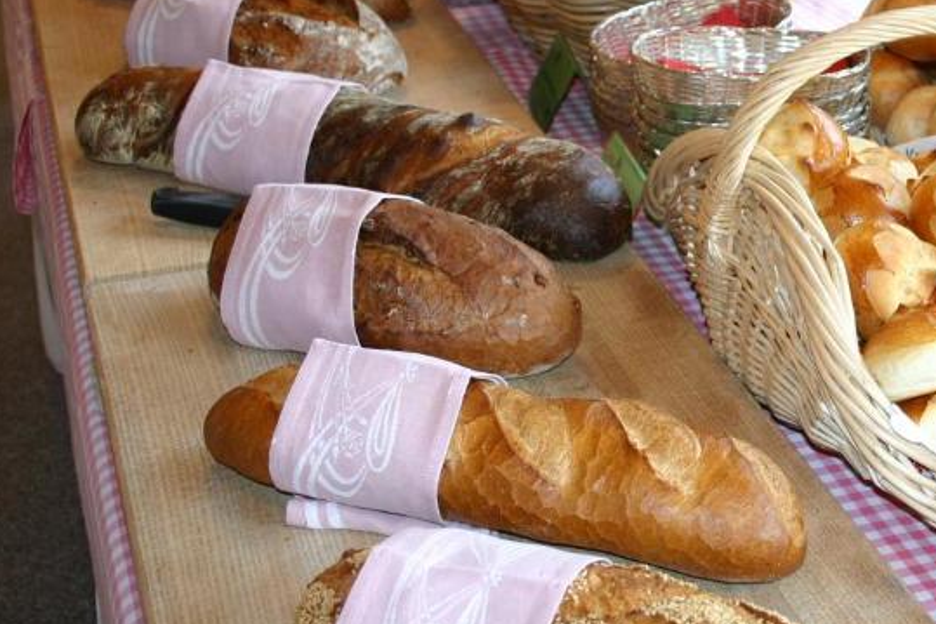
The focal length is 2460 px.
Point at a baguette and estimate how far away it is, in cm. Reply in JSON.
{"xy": [575, 477], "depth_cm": 136.6}
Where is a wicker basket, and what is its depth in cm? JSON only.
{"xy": [806, 275], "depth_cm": 137.8}
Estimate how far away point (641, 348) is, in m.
1.63
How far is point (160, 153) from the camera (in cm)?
181.8
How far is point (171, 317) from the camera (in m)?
1.63
